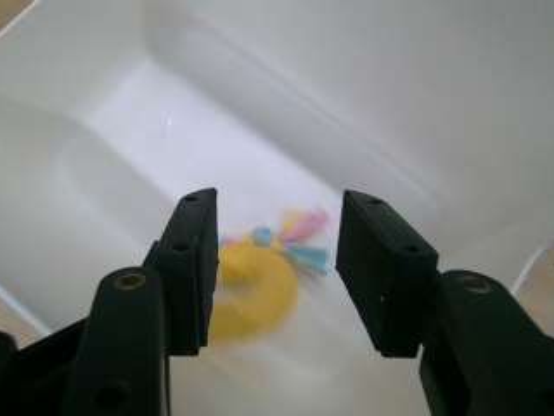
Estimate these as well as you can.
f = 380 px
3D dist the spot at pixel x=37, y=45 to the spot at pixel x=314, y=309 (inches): 8.5
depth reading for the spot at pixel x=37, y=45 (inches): 7.2
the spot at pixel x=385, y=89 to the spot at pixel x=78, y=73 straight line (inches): 7.2
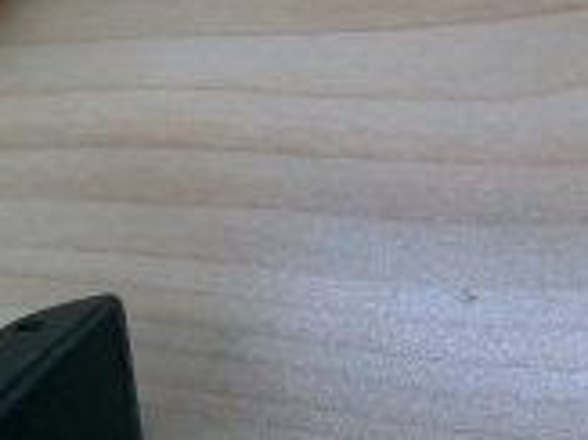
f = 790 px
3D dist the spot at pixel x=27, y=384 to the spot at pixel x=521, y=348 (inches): 2.3
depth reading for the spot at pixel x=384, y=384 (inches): 3.9
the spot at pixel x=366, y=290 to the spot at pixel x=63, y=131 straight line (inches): 2.1
